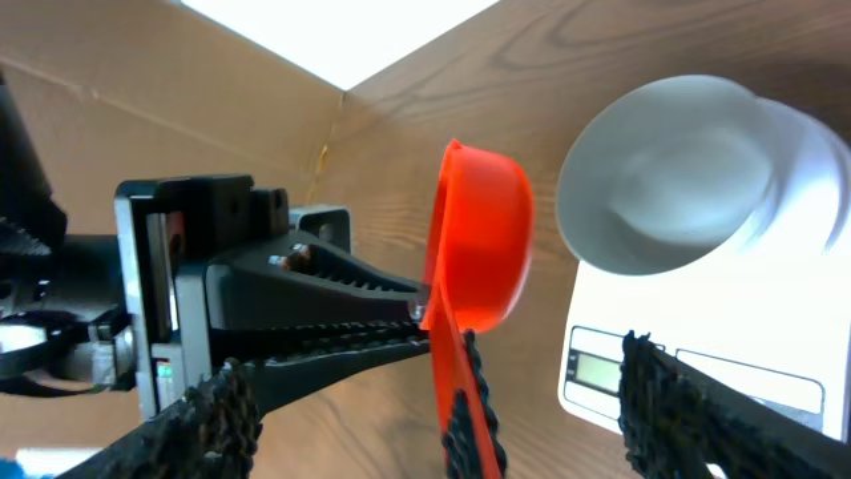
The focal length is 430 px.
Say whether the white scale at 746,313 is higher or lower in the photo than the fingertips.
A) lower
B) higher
B

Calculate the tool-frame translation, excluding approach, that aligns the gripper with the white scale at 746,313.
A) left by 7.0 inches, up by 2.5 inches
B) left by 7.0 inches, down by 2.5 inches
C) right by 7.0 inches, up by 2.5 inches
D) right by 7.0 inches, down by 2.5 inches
D

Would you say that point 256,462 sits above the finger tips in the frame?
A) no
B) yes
A

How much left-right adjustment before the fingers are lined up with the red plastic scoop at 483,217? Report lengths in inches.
right by 0.7 inches

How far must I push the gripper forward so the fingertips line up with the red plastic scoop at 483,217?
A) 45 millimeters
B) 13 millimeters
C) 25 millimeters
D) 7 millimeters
A

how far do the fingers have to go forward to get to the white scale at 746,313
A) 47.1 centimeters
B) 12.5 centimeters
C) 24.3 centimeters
B

